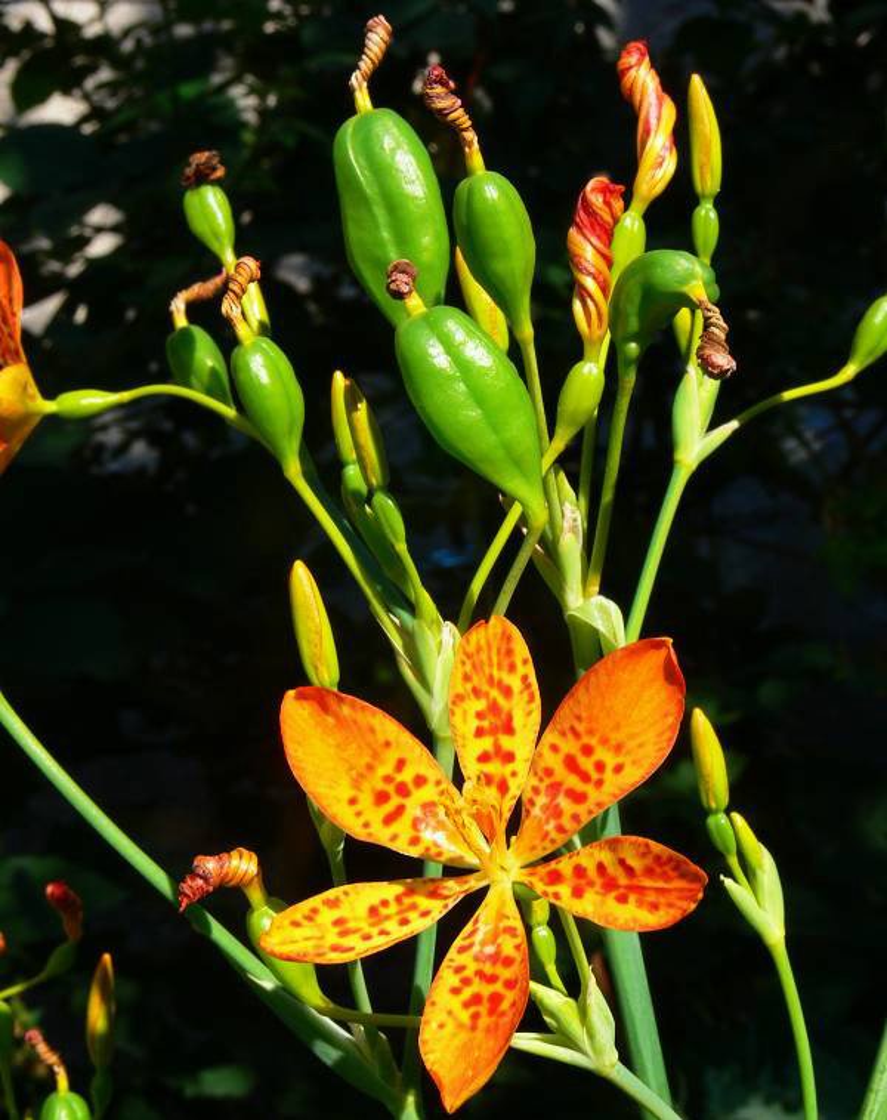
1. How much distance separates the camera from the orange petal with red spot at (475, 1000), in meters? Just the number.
0.274
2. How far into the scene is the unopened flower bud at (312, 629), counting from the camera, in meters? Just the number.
0.299
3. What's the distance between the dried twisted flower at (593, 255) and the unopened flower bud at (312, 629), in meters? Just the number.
0.057
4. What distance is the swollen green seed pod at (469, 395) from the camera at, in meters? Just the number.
0.278
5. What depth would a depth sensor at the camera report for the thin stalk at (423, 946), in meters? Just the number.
0.301
